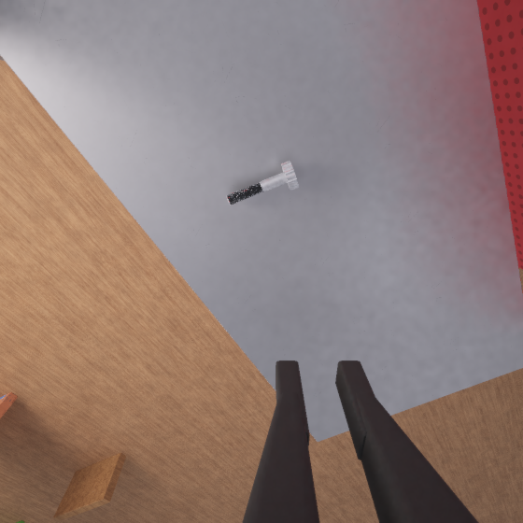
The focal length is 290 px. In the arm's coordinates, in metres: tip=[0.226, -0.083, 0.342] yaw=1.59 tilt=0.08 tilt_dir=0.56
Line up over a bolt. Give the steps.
Bolt: at (267, 184)
Spot straight below the gripper: (268, 187)
Error right in the image ≈ -0.004 m
Error up in the image ≈ 0.011 m
Image right, in the arm's axes = (cos(yaw), sin(yaw)) = (cos(1.59), sin(1.59)) = (-0.019, 1.000)
Image up, in the arm's axes = (-sin(yaw), cos(yaw)) = (-1.000, -0.019)
Move = error right × image right + error up × image up = -0.004 × (-0.019, 1.000) + 0.011 × (-1.000, -0.019) = (-0.011, -0.004) m
New position = tip + move = (0.226, -0.083) + (-0.011, -0.004) = (0.215, -0.087) m
Length of the move = √((-0.011)² + (-0.004)²) = 0.012 m
Lined up before the move (within 0.02 m)? 0.012 < 0.02, so yes
